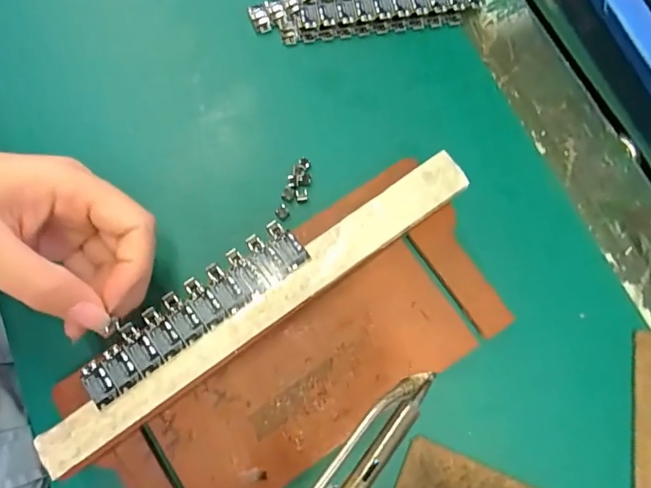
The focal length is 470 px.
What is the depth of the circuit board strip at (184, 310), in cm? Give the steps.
Edge pixels: (83, 386), (294, 236)
True span ≈ 11.2 cm
Span in the image = √((294 − 83)² + (386 − 236)²) = 259 px
Distance = focal length × true span ÷ span in the image = 470 × 11.2 ÷ 259 = 20.3 cm
